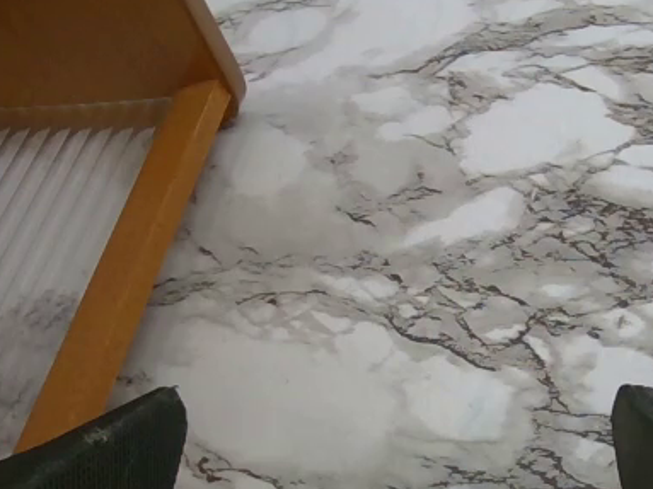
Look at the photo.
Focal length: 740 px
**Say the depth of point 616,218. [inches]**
8.7

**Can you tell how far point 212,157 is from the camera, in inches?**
11.5

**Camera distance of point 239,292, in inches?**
9.8

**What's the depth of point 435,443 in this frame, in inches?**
7.7

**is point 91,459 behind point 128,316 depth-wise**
no

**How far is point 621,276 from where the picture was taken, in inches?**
8.2

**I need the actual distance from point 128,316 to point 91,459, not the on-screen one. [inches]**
4.8

